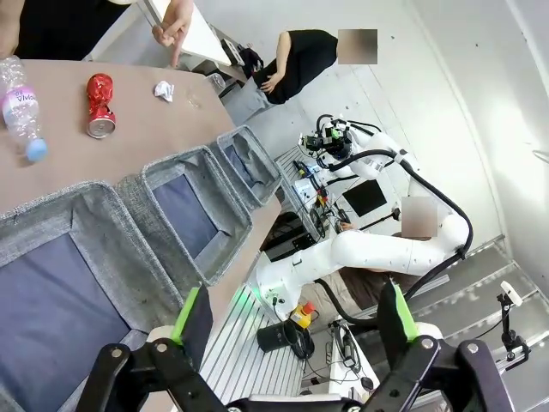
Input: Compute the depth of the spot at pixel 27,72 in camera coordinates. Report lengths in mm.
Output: 356 millimeters
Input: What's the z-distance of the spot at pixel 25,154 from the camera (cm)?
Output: 30.9 centimeters
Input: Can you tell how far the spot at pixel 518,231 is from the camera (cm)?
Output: 279.4 centimeters
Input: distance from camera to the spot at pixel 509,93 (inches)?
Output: 84.7 inches
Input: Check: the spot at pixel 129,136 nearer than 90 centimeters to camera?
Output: Yes
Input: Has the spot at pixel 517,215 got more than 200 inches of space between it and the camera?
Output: No
